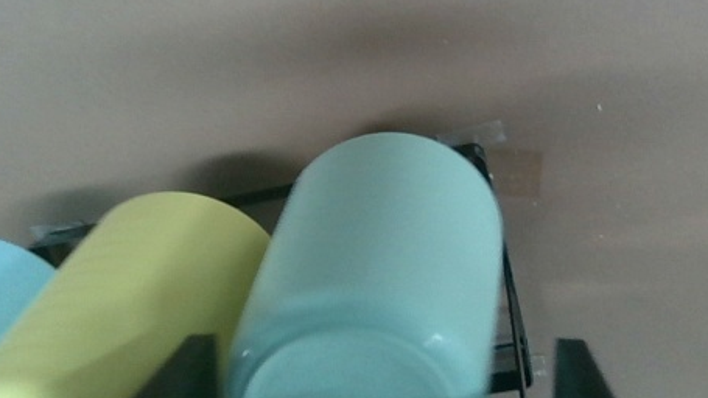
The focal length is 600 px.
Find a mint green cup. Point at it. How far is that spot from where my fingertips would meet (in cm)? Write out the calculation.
Where the fingertips would meet: at (392, 355), depth: about 16.4 cm
Mint green cup: at (374, 311), depth: about 12.9 cm
Forward = object depth - fingertip depth = 12.9 - 16.4 = -3.5 cm
Right of the fingertips: about -0.2 cm
Down from the fingertips: about -2.2 cm
Distance = sqrt(forward^2 + right^2 + down^2) = sqrt((-3.5)^2 + (-0.2)^2 + (-2.2)^2) = 4.1 cm
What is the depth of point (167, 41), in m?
0.264
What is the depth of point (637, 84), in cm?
26.4
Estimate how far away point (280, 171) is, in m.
0.282
